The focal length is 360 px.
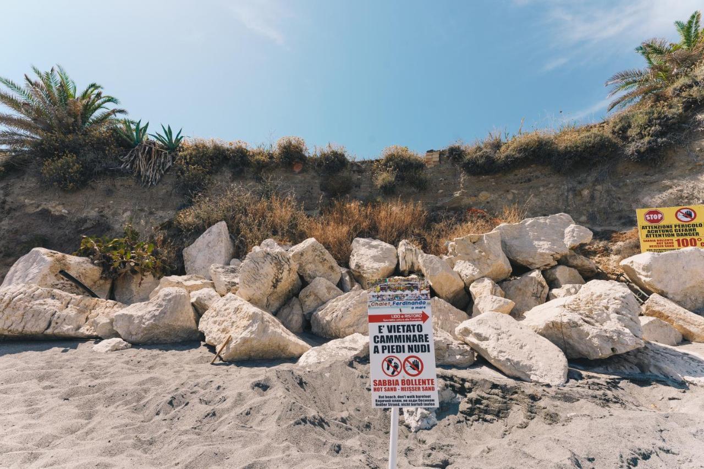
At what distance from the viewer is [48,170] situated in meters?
10.4

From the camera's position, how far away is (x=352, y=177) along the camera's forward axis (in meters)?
11.4

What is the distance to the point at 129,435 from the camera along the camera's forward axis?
2922mm

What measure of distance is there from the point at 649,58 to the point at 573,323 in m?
12.5

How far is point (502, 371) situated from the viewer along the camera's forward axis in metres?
4.02

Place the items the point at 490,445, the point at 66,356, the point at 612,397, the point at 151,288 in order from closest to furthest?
the point at 490,445, the point at 612,397, the point at 66,356, the point at 151,288

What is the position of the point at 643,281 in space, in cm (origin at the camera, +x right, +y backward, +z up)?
(461, -573, -74)

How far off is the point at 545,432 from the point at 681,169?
9090 millimetres

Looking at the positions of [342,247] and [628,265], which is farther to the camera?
[342,247]

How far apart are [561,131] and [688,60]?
3834 mm

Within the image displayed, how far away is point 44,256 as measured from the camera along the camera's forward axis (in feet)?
20.7

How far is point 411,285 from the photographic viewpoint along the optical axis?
2.61 metres

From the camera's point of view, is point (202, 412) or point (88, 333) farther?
point (88, 333)

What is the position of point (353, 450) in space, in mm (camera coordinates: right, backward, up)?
(15, -2736, -1625)

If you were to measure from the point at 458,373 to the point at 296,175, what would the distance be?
28.9 feet

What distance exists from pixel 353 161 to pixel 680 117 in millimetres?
8605

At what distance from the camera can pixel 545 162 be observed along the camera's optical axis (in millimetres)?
10070

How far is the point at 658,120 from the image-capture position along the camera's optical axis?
9180mm

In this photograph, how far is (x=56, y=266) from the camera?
6.31 metres

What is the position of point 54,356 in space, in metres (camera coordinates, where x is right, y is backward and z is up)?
(-3.77, -4.59, -1.55)

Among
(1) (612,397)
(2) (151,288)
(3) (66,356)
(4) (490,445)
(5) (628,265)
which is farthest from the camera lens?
(2) (151,288)

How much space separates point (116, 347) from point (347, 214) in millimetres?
5564
